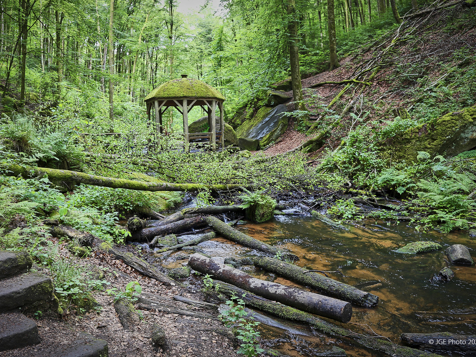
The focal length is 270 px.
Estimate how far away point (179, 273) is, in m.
4.457
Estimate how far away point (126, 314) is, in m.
2.846
